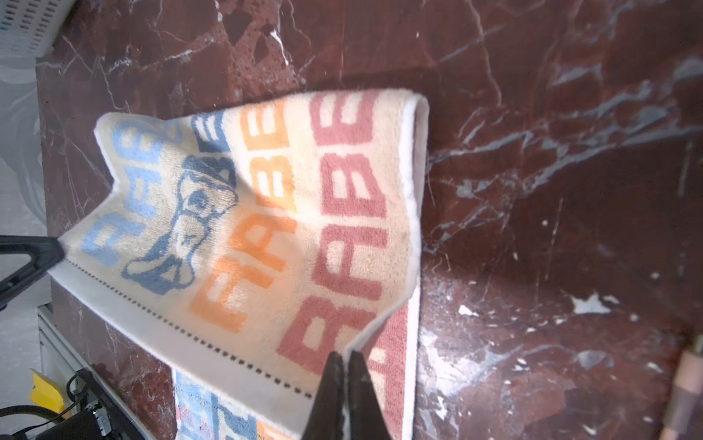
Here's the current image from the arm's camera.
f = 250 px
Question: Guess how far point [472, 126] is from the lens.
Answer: 4.9 inches

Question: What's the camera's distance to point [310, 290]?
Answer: 5.5 inches

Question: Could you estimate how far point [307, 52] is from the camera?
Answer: 6.4 inches

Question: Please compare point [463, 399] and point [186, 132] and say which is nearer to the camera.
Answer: point [463, 399]

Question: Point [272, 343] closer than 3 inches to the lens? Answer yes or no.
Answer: no

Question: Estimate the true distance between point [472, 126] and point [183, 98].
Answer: 9.5 inches

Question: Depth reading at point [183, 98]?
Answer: 8.9 inches

